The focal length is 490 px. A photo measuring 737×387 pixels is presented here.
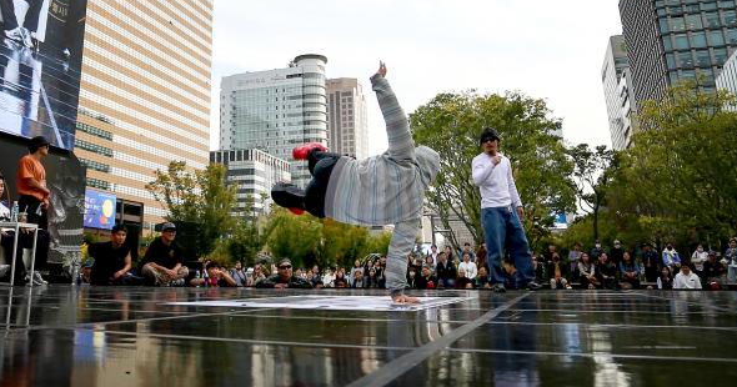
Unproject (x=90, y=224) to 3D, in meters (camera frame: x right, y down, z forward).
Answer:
(-26.63, 2.94, 46.50)

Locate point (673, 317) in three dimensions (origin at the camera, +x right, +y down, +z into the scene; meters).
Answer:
(1.43, 0.58, 2.34)

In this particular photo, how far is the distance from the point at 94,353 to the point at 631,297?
4.34 m

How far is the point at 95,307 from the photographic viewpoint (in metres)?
2.81

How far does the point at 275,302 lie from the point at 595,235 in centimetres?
3081

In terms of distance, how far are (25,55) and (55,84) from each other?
1.04 m

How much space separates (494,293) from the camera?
5105 mm

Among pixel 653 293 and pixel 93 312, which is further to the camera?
pixel 653 293

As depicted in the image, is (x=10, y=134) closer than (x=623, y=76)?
Yes

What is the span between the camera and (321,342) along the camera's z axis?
4.84 feet

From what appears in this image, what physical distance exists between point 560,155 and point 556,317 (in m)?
21.2

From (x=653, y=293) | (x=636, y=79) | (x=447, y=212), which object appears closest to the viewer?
(x=653, y=293)

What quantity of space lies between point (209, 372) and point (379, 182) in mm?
2598

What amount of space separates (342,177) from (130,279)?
588cm

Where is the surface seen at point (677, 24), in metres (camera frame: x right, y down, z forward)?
(32.43, -17.76, 52.67)

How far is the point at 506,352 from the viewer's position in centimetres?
128

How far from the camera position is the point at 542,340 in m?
1.55

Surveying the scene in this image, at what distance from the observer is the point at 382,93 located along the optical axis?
3517 mm

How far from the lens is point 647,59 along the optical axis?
5866 cm

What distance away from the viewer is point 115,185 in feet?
227

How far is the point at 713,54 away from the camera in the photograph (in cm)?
5112

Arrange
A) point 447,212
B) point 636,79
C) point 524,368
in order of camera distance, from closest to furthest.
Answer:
point 524,368
point 447,212
point 636,79

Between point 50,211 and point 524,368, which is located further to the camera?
point 50,211
